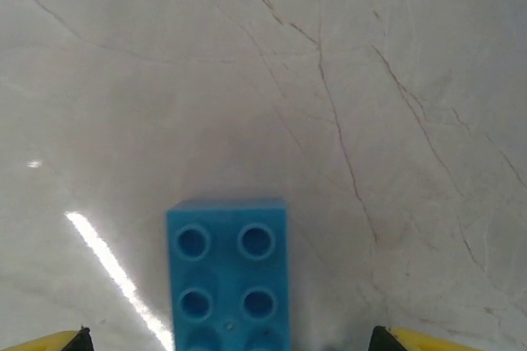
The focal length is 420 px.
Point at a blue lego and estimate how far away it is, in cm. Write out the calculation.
Pixel: (226, 246)
Opposite edges: (173, 321), (288, 317)
Size in pixels = sqrt((288 - 173)^2 + (321 - 317)^2) = 115 px
Physical size: about 3.1 cm
Depth = focal length * physical size / size in pixels = 420 * 3.1 / 115 = 11.3 cm
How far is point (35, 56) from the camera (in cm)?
12.7
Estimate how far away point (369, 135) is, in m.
0.119
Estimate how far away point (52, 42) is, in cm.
12.6
